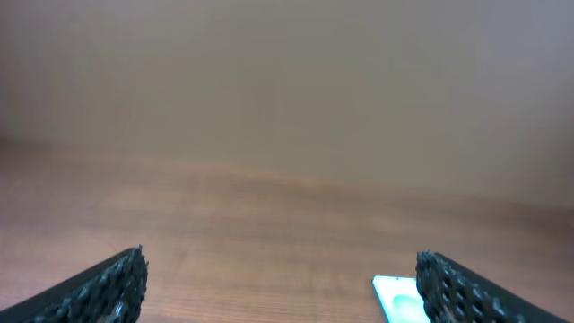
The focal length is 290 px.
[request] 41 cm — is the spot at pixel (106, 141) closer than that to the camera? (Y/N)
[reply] N
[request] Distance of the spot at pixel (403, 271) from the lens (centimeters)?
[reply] about 41.6 cm
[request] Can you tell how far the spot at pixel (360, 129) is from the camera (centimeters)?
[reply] about 62.6 cm
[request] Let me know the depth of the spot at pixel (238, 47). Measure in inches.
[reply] about 21.7 in
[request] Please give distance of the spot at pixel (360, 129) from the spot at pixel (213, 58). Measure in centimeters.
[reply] about 33.3 cm
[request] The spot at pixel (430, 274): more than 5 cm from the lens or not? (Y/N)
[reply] Y
